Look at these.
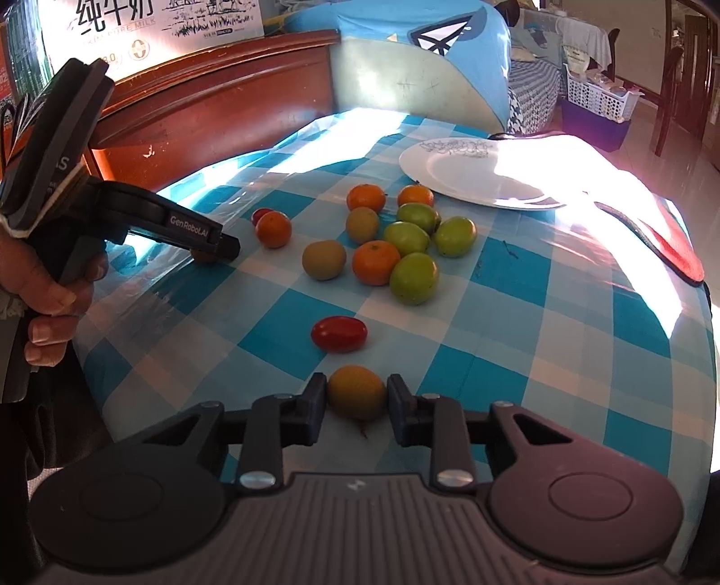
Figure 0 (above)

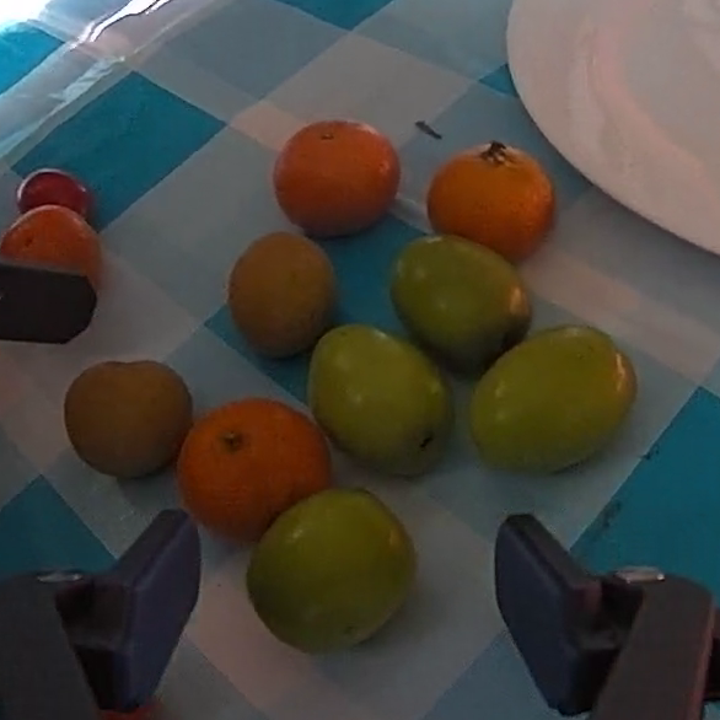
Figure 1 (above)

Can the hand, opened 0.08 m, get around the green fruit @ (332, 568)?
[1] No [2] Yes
[2] Yes
